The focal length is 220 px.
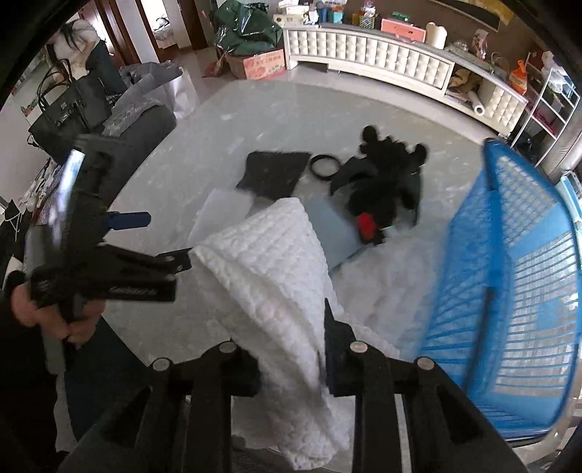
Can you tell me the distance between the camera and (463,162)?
11.40 inches

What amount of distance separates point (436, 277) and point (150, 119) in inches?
31.91

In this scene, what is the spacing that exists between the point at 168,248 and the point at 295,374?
0.259 metres

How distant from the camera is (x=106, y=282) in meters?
0.105

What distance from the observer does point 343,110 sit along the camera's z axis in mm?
354

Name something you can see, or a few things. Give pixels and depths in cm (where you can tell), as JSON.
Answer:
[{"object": "white waffle-textured cloth", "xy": [269, 269], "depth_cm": 9.5}, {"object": "blue basket", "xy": [509, 276]}]

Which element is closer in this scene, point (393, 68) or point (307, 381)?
point (307, 381)

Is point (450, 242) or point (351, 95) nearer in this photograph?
point (450, 242)

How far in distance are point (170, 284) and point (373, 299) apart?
19.2cm

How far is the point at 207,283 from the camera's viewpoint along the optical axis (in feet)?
0.314

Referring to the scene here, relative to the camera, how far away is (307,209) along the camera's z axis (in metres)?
0.268

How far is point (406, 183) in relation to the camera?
0.233 meters

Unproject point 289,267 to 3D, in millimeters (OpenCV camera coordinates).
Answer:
(-1, 9, 101)

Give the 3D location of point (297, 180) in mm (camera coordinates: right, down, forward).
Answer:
(7, -90, 288)

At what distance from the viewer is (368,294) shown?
0.224 meters

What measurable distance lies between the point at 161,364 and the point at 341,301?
18.8 centimetres

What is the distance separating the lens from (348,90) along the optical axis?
3.578 ft

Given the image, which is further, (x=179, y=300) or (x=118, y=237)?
(x=118, y=237)
